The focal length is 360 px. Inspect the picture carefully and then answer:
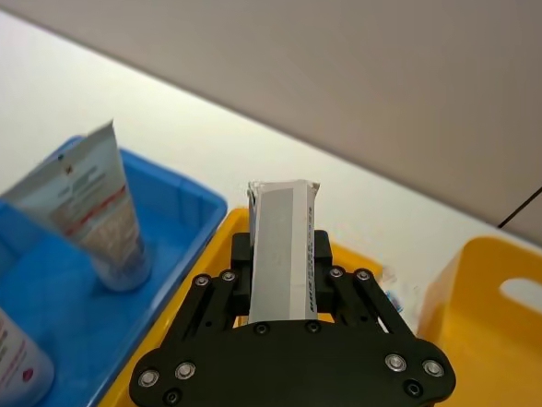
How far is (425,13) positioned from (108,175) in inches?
12.16

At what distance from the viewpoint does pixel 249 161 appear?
0.475m

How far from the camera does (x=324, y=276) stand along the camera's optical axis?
0.515 ft

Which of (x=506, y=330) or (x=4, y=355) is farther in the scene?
(x=506, y=330)

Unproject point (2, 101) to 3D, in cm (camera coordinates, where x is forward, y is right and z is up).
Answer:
(48.6, -36.7, 13.9)

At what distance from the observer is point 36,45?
0.559 meters

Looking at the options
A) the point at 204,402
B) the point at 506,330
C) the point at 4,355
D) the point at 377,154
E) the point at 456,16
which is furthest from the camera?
the point at 377,154

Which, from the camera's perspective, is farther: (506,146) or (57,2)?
(57,2)

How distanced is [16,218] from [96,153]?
18.4 cm

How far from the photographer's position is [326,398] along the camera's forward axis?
10.1cm

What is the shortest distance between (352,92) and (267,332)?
0.361m

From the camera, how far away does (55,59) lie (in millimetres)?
547

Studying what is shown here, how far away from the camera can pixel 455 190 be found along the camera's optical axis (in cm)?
45.9

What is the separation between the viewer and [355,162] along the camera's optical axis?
499 millimetres

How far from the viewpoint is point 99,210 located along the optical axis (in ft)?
0.818

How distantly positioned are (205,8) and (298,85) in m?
0.145

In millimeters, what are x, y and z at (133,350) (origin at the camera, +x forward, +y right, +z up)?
(254, -98, -104)

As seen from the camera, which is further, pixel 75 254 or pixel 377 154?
pixel 377 154

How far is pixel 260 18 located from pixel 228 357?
1.302 ft

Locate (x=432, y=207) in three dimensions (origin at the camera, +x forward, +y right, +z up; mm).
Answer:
(470, 209, -5)

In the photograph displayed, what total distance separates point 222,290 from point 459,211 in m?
0.427

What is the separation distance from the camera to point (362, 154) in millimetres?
484

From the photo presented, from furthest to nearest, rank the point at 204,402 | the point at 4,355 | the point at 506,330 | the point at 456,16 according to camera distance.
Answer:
1. the point at 506,330
2. the point at 456,16
3. the point at 4,355
4. the point at 204,402
